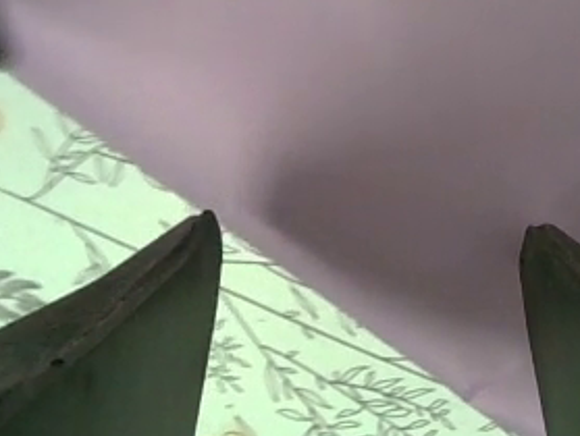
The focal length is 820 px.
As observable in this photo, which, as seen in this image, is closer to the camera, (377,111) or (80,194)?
(377,111)

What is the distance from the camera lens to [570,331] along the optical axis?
4.38 inches

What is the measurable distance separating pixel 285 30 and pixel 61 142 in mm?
72

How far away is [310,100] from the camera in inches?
6.94

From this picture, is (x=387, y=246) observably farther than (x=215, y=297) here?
Yes

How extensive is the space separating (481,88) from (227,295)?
8.3cm

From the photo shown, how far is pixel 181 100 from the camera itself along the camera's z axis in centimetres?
19.1

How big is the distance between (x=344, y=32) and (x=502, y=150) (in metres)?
0.04

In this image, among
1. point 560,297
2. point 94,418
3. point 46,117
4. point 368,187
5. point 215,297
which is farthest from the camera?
point 46,117

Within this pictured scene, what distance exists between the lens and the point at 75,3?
7.64 inches

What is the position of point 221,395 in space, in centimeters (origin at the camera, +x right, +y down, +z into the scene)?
(-1.7, 4.4, 21.4)

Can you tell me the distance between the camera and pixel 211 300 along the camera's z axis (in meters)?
0.15

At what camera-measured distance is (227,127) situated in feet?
0.62

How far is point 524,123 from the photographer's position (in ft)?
0.52

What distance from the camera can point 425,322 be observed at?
0.598 ft

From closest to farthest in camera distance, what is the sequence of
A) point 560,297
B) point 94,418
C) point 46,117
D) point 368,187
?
1. point 94,418
2. point 560,297
3. point 368,187
4. point 46,117

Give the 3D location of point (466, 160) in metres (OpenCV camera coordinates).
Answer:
(0.036, -0.012, 0.165)

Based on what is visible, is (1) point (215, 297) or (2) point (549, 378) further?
(1) point (215, 297)

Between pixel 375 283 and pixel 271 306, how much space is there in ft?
0.10

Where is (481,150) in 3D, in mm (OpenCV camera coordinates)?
(39, -14, 163)

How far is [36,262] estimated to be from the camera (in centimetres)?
22.8

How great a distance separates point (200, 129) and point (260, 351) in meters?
0.06
